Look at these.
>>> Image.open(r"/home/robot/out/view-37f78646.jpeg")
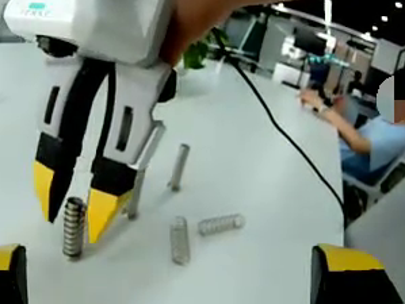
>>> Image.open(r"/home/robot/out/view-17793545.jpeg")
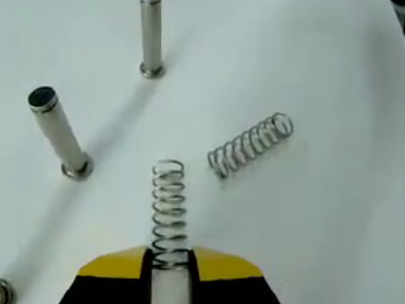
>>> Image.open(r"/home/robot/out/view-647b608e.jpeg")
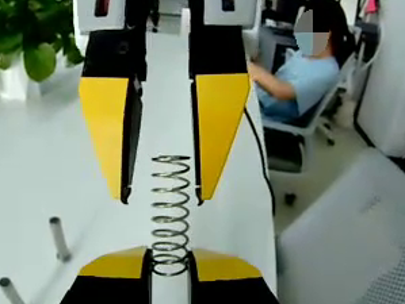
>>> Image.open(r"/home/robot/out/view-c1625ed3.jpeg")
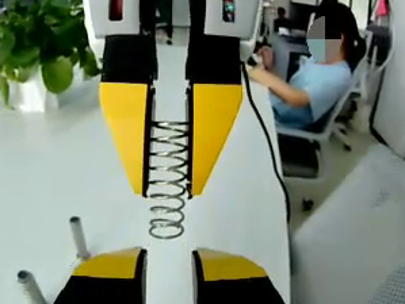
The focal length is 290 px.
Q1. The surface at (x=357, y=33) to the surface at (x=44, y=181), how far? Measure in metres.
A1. approx. 1.223 m

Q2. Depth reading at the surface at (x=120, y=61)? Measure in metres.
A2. approx. 0.109 m

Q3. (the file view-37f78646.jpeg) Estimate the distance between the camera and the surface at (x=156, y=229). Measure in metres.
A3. approx. 0.273 m

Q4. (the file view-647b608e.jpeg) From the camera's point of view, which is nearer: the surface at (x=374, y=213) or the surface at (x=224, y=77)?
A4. the surface at (x=224, y=77)

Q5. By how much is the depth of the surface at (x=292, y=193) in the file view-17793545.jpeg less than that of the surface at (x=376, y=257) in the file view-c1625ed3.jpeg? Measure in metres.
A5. 0.069 m

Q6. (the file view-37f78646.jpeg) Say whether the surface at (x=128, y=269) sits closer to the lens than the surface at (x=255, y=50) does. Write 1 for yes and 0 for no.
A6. 1

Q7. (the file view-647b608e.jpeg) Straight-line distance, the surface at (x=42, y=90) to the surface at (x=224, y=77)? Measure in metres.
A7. approx. 0.705 m

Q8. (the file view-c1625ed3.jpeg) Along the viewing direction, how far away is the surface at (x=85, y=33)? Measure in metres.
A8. approx. 0.574 m

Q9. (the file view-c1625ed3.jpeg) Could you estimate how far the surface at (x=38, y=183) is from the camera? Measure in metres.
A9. approx. 0.390 m

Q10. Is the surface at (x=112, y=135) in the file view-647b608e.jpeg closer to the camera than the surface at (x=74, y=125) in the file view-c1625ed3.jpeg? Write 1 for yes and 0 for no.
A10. 1

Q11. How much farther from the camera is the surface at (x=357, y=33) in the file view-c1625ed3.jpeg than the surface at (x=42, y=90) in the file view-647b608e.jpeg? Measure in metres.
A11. 0.355 m

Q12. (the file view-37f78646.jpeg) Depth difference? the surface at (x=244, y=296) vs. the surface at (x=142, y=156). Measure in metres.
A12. approx. 0.057 m

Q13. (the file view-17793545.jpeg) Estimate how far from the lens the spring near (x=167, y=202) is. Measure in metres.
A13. approx. 0.142 m

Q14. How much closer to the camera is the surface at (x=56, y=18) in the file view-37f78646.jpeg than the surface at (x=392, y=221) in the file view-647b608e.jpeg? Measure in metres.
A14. 0.121 m

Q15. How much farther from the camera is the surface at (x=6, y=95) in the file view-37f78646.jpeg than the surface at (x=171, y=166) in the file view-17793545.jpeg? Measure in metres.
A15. 0.289 m

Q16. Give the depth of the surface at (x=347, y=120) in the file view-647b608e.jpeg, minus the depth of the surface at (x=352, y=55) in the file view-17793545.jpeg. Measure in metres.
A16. 2.636 m

